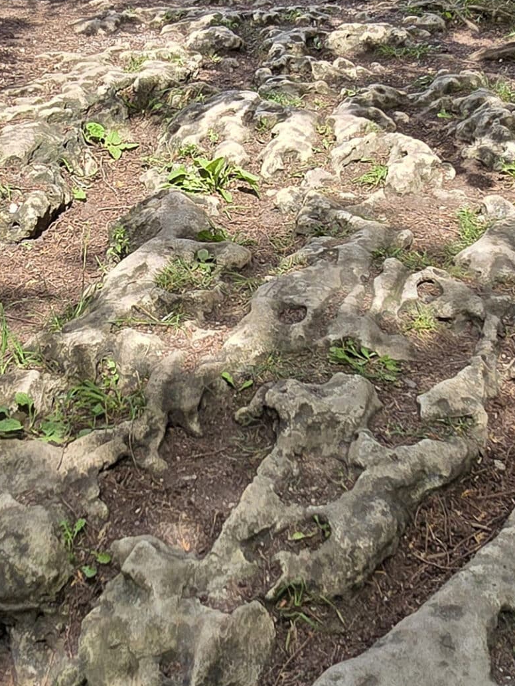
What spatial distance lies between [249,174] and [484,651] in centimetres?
229

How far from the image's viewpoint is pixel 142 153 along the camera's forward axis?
13.9ft

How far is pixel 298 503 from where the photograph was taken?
2.48 metres

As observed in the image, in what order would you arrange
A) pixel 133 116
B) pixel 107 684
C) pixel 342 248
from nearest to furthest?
pixel 107 684 → pixel 342 248 → pixel 133 116

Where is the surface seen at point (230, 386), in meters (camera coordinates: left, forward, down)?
(0.09, 2.83, 0.13)

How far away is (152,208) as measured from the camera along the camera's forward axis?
3651mm

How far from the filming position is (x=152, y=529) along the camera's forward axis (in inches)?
97.5

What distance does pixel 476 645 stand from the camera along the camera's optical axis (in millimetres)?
2142

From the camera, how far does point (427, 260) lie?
3.36 meters

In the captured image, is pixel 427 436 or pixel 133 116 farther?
pixel 133 116

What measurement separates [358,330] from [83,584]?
3.84ft

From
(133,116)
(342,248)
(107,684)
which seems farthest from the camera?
(133,116)

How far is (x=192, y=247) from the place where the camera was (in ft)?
11.0

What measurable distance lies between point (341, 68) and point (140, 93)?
1.09m

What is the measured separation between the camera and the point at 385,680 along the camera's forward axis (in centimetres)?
208

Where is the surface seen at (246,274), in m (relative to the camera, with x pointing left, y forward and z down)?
(0.05, 3.31, -0.25)

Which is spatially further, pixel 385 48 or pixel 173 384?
pixel 385 48

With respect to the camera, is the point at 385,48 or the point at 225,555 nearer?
the point at 225,555

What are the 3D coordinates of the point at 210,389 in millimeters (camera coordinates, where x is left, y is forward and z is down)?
(151, 2816, 137)

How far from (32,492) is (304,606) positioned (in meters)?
0.78

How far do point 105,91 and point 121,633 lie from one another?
304 cm

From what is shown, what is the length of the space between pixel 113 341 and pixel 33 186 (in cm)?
119

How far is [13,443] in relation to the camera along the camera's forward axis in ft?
8.59
